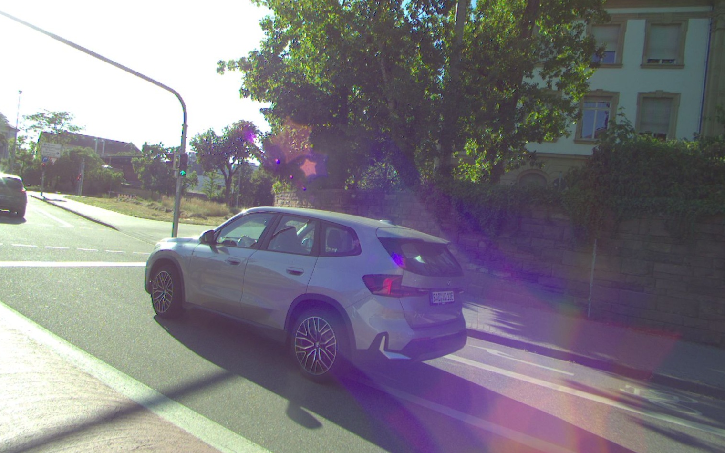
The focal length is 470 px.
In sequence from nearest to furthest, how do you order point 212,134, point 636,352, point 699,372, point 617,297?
1. point 699,372
2. point 636,352
3. point 617,297
4. point 212,134

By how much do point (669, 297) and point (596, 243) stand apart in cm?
152

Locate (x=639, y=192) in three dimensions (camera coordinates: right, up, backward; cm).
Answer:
(537, 64, -952)

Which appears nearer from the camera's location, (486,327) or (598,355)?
(598,355)

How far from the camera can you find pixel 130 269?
971cm

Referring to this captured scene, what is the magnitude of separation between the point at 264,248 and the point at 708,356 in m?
7.40

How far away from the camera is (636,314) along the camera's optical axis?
9.44 m

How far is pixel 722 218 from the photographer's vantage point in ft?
28.8

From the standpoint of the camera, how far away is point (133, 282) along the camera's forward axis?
831 centimetres

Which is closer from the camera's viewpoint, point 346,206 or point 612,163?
point 612,163

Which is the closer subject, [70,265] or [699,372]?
[699,372]

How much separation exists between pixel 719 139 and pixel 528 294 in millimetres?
4962

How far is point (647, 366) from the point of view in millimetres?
6971

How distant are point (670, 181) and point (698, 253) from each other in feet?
4.82

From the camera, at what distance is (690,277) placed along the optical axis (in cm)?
899

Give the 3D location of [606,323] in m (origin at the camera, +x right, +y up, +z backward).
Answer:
(4.82, -1.84, -9.71)

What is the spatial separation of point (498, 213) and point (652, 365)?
4693mm

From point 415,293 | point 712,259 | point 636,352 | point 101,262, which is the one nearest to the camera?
point 415,293

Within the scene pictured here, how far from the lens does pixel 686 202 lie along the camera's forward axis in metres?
9.08

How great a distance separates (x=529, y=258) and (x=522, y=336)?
10.6 ft

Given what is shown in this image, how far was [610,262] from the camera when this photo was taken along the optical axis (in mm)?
9737

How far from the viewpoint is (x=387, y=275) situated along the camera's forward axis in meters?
4.25

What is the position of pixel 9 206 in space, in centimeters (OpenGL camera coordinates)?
(-1384, 77, -1756)
